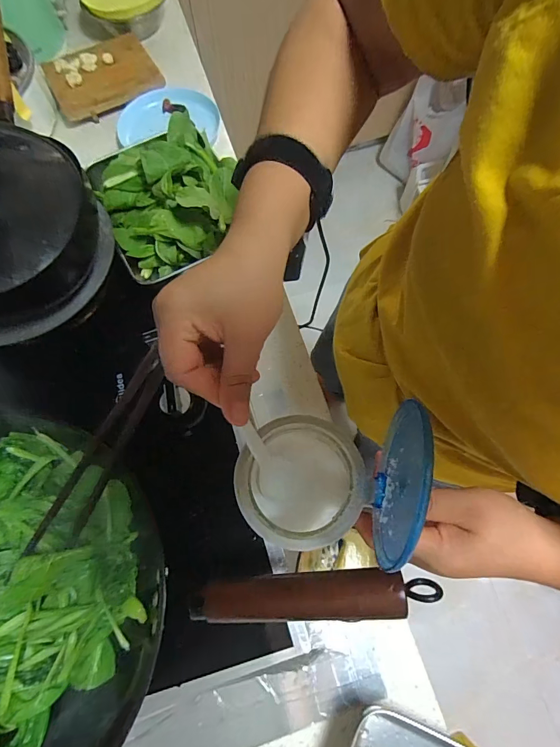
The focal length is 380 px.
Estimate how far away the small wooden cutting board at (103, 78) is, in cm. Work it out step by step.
Edge pixels: (54, 101), (150, 57)
Real span ≈ 19.6 cm
Apparent span = sqrt((150 - 54)^2 + (101 - 57)^2) = 106 px
Distance = focal length * real span / apparent span = 380 * 19.6 / 106 = 70.3 cm
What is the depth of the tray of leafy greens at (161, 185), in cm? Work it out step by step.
Edge pixels: (115, 242), (235, 160)
Real span ≈ 21.5 cm
Apparent span = sqrt((235 - 115)^2 + (242 - 160)^2) = 145 px
Distance = focal length * real span / apparent span = 380 * 21.5 / 145 = 56.3 cm
